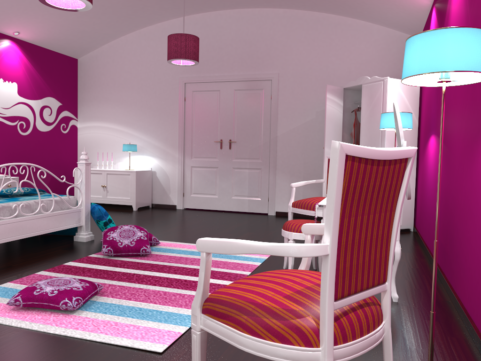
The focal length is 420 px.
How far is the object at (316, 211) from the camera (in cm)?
275.3
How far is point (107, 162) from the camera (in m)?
6.82
